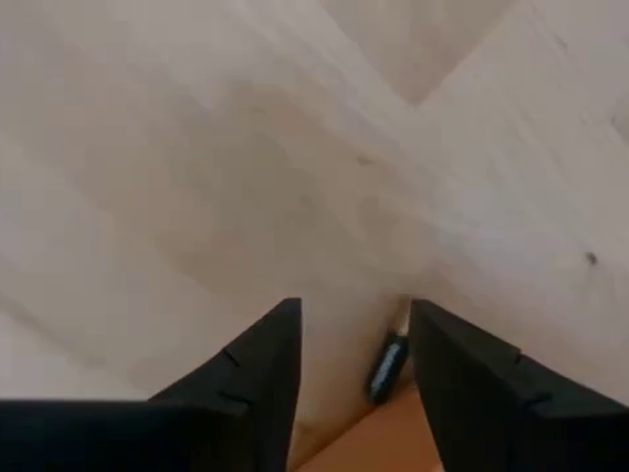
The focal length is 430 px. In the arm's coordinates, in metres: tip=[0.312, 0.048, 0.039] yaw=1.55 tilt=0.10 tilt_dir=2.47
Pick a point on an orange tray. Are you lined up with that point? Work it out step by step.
Orange tray: pixel (385, 434)
Where the gripper would land: (341, 254)
Gap right in the image ~ 0.015 m
Gap up in the image ~ -0.064 m
Image right, in the arm's axes = (cos(yaw), sin(yaw)) = (cos(1.55), sin(1.55)) = (0.021, 1.000)
Image up, in the arm's axes = (-sin(yaw), cos(yaw)) = (-1.000, 0.021)
Move = gap right * image right + gap up * image up = 0.015 * (0.021, 1.000) + (-0.064) * (-1.000, 0.021) = (0.064, 0.014) m
Goal = tip + move = (0.312, 0.048) + (0.064, 0.014) = (0.376, 0.062) m
Length of the move = sqrt(0.064**2 + 0.014**2) = 0.066 m
Lined up (within 0.02 m)? 0.066 >= 0.02, so no
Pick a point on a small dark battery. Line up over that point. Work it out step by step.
Small dark battery: pixel (385, 367)
Where the gripper would land: (341, 254)
Gap right in the image ~ 0.018 m
Gap up in the image ~ -0.046 m
Image right, in the arm's axes = (cos(yaw), sin(yaw)) = (cos(1.55), sin(1.55)) = (0.021, 1.000)
Image up, in the arm's axes = (-sin(yaw), cos(yaw)) = (-1.000, 0.021)
Move = gap right * image right + gap up * image up = 0.018 * (0.021, 1.000) + (-0.046) * (-1.000, 0.021) = (0.046, 0.017) m
Goal = tip + move = (0.312, 0.048) + (0.046, 0.017) = (0.358, 0.065) m
Length of the move = sqrt(0.046**2 + 0.017**2) = 0.049 m
Already lined up (within 0.02 m)? 0.049 >= 0.02, so no
